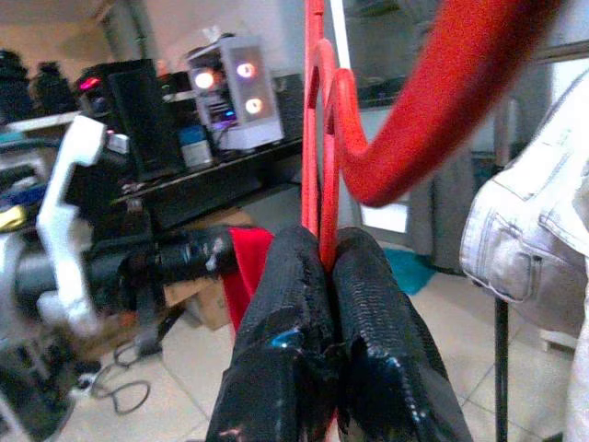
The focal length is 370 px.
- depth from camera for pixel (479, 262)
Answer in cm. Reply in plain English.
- 48.5 centimetres from the camera.
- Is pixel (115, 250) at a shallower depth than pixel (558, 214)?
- Yep.
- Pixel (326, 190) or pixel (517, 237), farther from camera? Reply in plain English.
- Probably pixel (517, 237).
